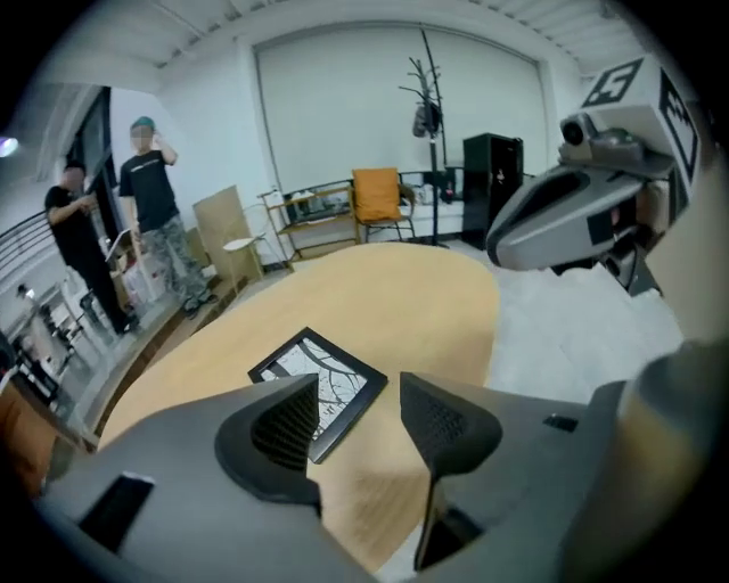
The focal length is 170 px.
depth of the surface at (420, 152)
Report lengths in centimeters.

142.6

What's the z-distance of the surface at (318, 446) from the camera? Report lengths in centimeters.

13.0

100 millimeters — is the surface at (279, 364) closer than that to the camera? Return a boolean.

False

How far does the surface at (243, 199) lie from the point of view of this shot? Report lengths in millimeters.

1375

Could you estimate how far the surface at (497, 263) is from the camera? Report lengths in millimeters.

93

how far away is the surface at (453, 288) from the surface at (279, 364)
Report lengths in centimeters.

33.2

